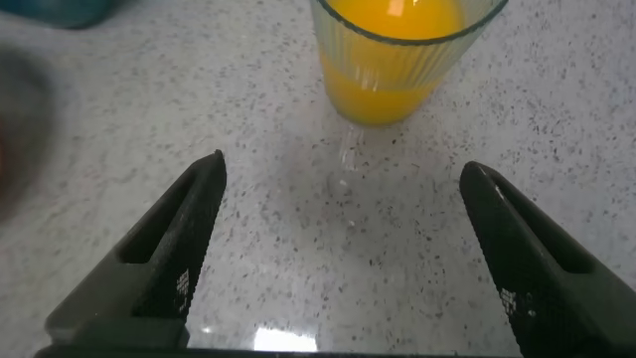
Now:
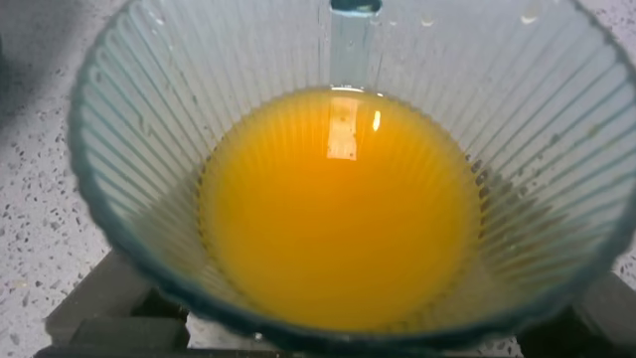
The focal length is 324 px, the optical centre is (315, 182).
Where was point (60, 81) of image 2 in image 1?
out of view
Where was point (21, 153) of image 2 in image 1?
out of view
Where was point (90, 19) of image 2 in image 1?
out of view
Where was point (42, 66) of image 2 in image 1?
out of view
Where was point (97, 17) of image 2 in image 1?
out of view
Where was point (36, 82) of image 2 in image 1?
out of view
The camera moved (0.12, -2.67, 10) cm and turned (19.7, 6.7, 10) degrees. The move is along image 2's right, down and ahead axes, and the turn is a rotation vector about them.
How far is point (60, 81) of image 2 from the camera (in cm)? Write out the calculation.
Same point in image 1: out of view, so can't triangulate
Depth by eye ≈ 19.6 cm
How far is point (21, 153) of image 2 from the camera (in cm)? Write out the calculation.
Same point in image 1: out of view, so can't triangulate
Depth by eye ≈ 17.0 cm
